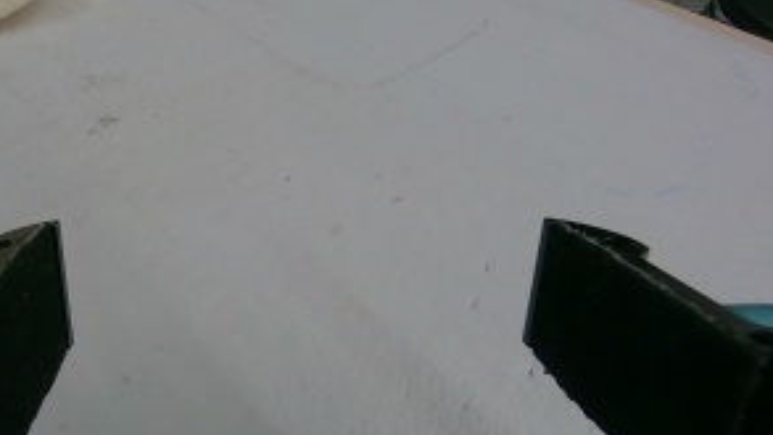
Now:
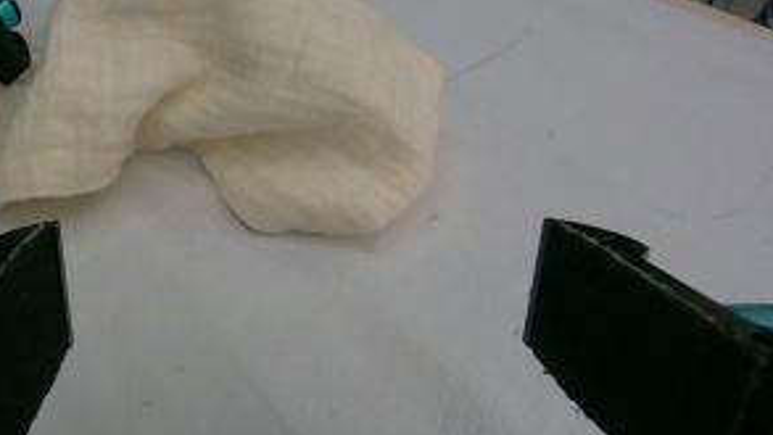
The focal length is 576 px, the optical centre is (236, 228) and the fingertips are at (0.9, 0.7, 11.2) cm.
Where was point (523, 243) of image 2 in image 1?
[483, 222]
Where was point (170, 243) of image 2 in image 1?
[145, 229]
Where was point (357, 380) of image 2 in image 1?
[326, 352]
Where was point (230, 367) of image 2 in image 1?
[206, 344]
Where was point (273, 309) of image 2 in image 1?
[245, 289]
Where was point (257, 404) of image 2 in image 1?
[232, 378]
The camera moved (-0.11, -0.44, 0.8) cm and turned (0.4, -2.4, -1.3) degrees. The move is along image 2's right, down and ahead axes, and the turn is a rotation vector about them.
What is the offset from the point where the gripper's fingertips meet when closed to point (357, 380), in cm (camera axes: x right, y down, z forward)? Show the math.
Match in image 1: (326, 352)
Lens distortion: small
Corrected for the turn = (326, 352) rotated by (-0.4, 2.4, 1.3) degrees = (348, 359)
Disparity in y = 359 - 380 = -21 px
Pixels from centre = 359 - 228 = 131 px
Depth = (focal length * move down - pixels from centre * move ahead) / disparity = (576 * (-0.44) - 131 * 0.8) / (-21) = (-253.44 - 104.8) / (-21) = -358.24 / (-21) = 17.1 cm
Right of the camera = (x - centre x) * depth / focal length = (357 - 236) * 17.1 / 576 = 3.6 cm
Down from the camera = (y - centre y) * depth / focal length = (380 - 228) * 17.1 / 576 = 4.5 cm
From the fingertips = (right, down, depth) - fingertips = (3.6, 4.5, 17.1) - (0.9, 0.7, 11.2) = (2.7, 3.8, 5.9) cm
Would closing now pinch that exact spot? no
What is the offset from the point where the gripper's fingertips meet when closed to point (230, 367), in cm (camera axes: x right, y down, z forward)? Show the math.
Match in image 1: (206, 344)
Lens distortion: small, but the point shifts too little to triangulate reliably
Estimated depth ~ 17.0 cm
Right of the camera = (x - centre x) * depth / focal length = (230 - 236) * 17.0 / 576 = -0.2 cm
Down from the camera = (y - centre y) * depth / focal length = (367 - 228) * 17.0 / 576 = 4.1 cm
From the fingertips = (right, down, depth) - fingertips = (-0.2, 4.1, 17.0) - (0.9, 0.7, 11.2) = (-1.1, 3.4, 5.8) cm
Would closing now pinch that exact spot? no
